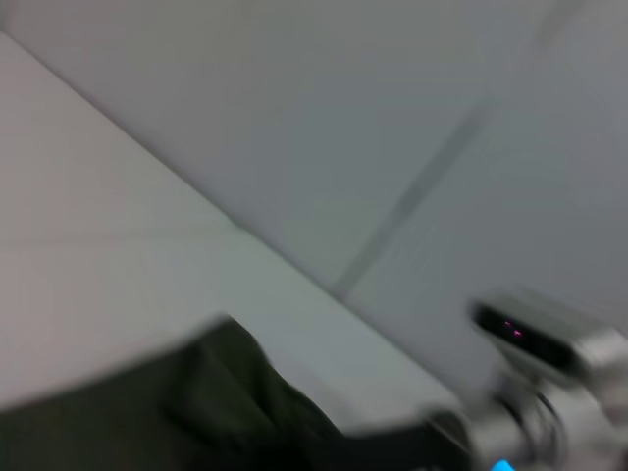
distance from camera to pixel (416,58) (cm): 77.2
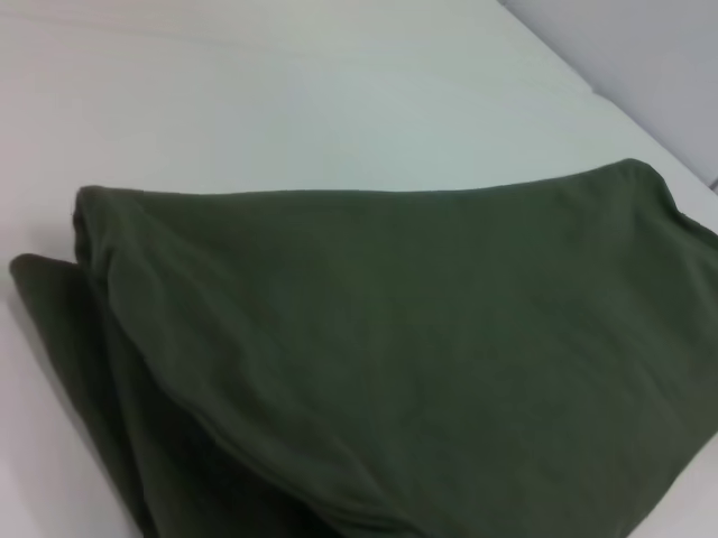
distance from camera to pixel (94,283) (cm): 25.2
